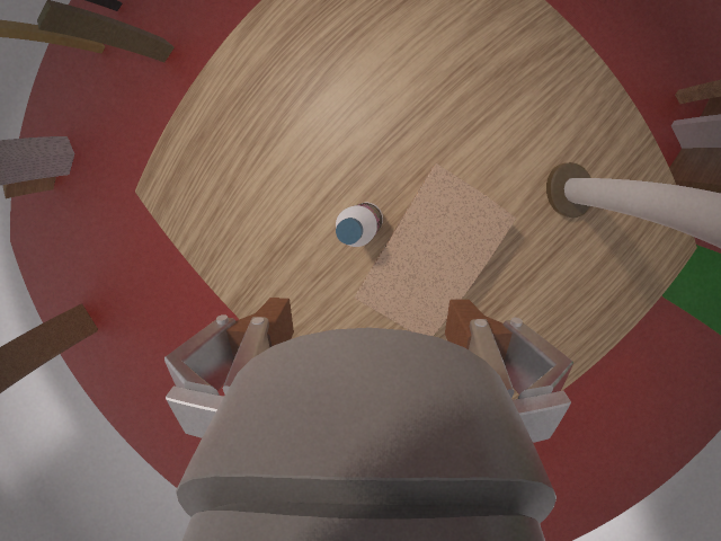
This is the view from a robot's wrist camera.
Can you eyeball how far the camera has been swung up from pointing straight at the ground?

About 20 deg.

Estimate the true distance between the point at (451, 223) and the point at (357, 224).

About 5.2 in.

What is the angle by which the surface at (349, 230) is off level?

About 0 deg.

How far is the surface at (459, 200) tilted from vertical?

About 90 deg.

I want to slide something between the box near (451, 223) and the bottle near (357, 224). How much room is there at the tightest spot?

About 0.8 in.

